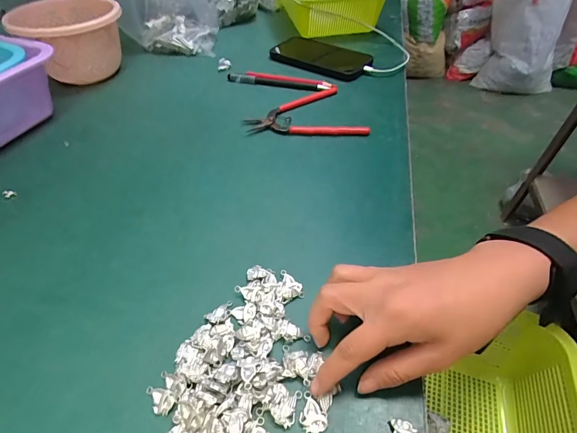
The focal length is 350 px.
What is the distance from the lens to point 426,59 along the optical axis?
2066 millimetres

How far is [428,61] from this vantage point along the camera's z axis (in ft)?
6.860

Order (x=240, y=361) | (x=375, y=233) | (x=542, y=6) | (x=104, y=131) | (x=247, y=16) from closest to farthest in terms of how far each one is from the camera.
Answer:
(x=240, y=361) < (x=375, y=233) < (x=104, y=131) < (x=247, y=16) < (x=542, y=6)

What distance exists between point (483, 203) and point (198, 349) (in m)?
1.595

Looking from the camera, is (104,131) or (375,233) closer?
(375,233)

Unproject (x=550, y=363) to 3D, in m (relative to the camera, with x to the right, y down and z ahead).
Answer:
(0.221, 0.124, 0.294)

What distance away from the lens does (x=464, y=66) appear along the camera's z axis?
7.427 ft

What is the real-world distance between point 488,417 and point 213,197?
0.327m

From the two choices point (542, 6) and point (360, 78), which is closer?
point (360, 78)

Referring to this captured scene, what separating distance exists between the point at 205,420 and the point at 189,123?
35.7 cm

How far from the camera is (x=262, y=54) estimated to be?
0.571 meters

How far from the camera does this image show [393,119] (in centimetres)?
43.8

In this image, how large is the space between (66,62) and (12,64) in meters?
0.101

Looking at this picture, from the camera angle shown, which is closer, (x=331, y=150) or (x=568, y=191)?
(x=331, y=150)

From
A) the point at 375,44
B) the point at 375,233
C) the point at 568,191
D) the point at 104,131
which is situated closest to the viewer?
the point at 375,233

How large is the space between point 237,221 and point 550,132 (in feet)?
6.883

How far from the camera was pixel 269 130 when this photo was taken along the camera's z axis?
0.430 meters

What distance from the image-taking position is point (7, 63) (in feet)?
1.312

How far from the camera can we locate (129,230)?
321 millimetres

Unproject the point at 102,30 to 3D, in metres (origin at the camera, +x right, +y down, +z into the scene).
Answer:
(-0.259, -0.259, 0.481)

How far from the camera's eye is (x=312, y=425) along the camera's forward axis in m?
0.208

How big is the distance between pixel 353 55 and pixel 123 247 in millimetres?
485

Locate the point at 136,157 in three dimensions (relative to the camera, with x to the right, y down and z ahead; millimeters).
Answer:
(-177, -68, 403)
